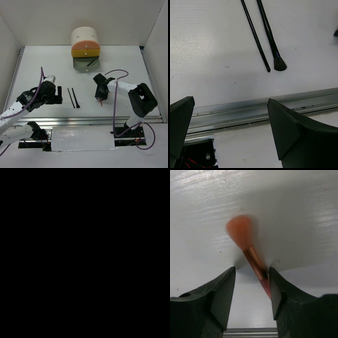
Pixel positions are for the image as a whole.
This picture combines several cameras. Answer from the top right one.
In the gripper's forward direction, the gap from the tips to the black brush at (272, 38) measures 18.3 cm.
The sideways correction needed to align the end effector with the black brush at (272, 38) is 8.4 cm to the right.
